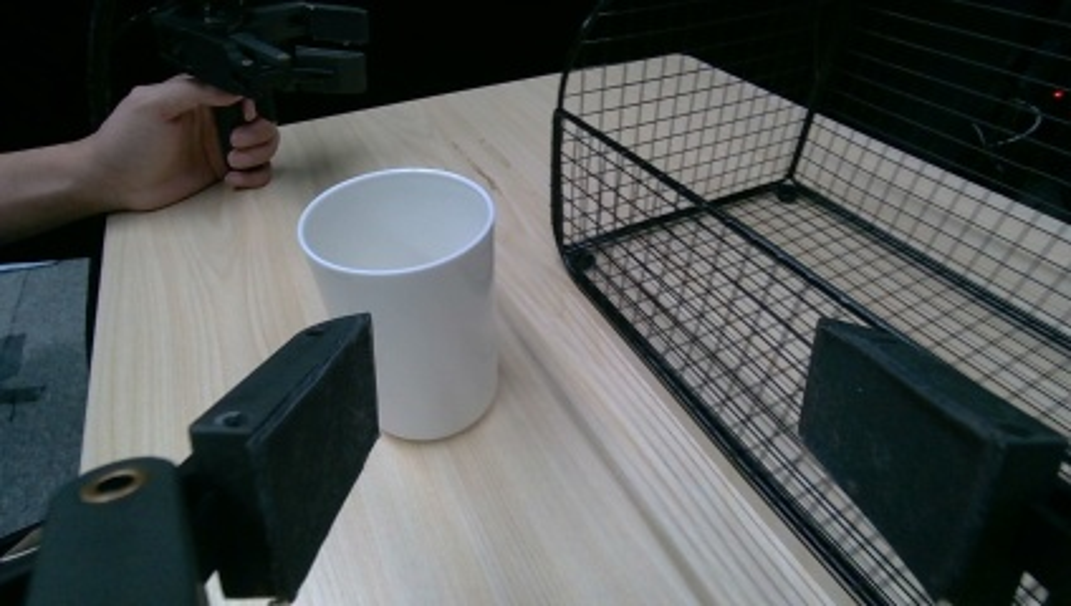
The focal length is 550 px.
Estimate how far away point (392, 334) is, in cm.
19.9
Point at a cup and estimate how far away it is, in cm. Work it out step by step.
Pixel: (395, 231)
Endpoints: (395, 170), (400, 435)
Size in pixels = √((400 - 395)² + (435 - 170)²) = 265 px
True size ≈ 11.5 cm
Depth = focal length · true size / size in pixels = 550 · 11.5 / 265 = 23.9 cm
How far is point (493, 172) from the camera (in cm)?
44.0
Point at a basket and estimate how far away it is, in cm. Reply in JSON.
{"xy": [812, 160], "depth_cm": 41.7}
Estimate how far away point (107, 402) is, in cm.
26.8
